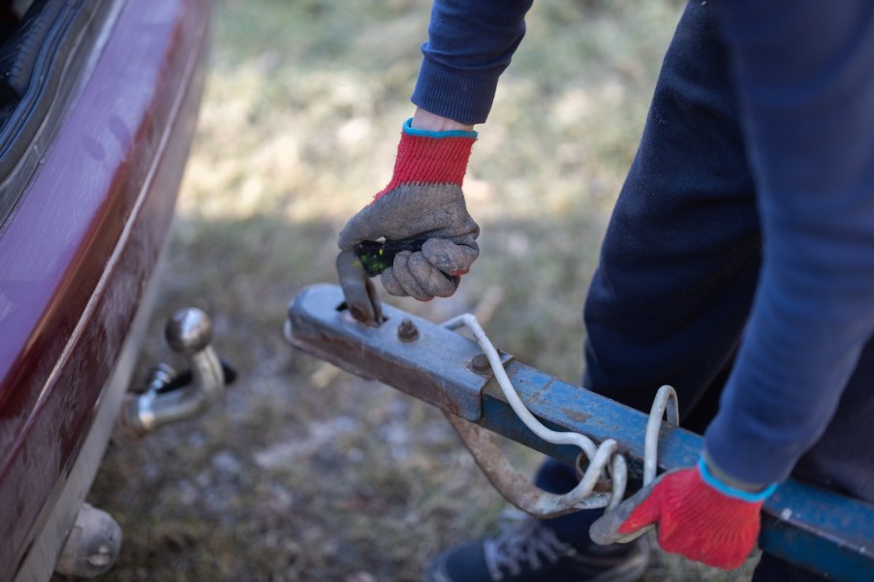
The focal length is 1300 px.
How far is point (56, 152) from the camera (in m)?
1.273
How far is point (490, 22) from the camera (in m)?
1.192
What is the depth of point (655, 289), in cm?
128.7
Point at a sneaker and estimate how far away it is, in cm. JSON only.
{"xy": [538, 560], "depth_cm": 155.1}
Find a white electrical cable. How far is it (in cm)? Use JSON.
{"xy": [578, 440], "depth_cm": 113.6}
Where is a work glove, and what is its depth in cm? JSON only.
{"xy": [422, 215], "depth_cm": 123.7}
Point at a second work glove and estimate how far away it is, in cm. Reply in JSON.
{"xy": [690, 518], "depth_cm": 104.4}
